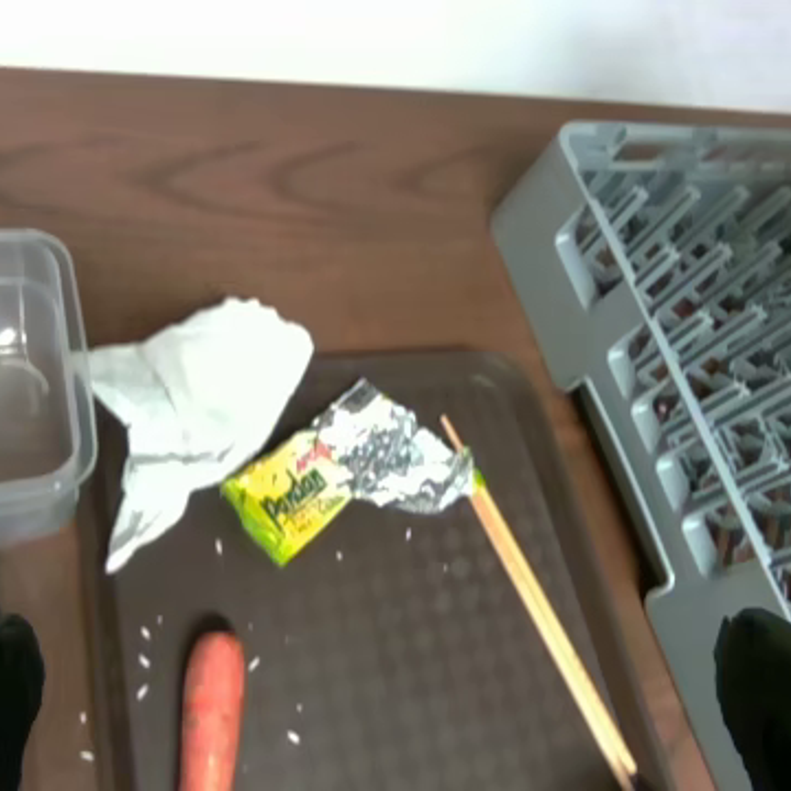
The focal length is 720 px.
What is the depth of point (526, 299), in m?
0.55
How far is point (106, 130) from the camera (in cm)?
50.2
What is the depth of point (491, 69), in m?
0.63
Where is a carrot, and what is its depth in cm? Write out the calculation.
Pixel: (212, 710)
Edge pixels: (183, 710), (239, 714)
Span in the image = √((239 - 183)² + (714 - 710)²) = 56 px
Physical span ≈ 2.7 cm
Depth = focal length · physical span / span in the image = 720 · 2.7 / 56 = 34.7 cm
